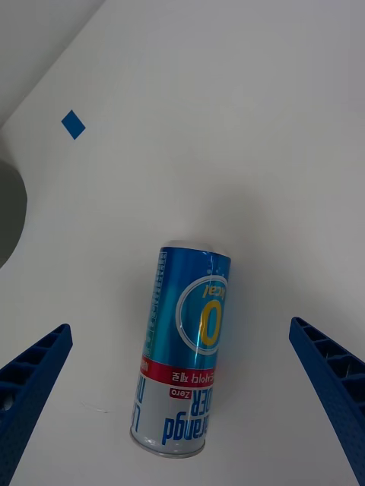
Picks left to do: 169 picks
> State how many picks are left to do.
169 picks.
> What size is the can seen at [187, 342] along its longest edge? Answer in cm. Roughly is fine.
13 cm
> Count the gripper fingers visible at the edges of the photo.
Two fingers.
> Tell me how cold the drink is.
I can't tell its temperature from a photo.
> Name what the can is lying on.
A white surface.
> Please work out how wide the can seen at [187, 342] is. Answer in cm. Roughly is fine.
5 cm
